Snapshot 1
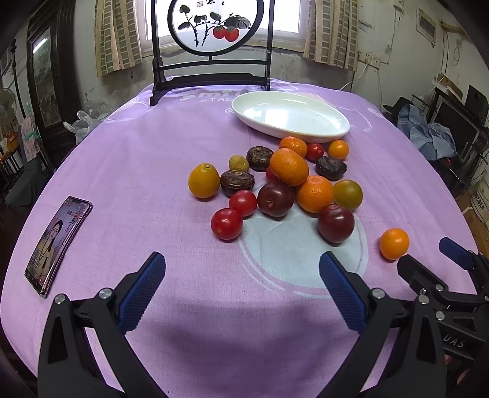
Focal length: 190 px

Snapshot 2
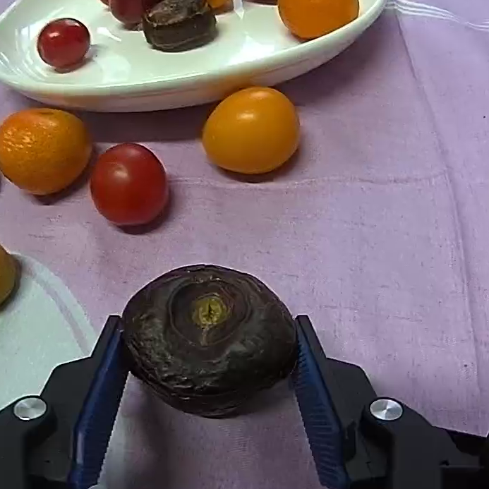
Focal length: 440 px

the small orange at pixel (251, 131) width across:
1.5 in
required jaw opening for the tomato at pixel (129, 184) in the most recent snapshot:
1.2 in
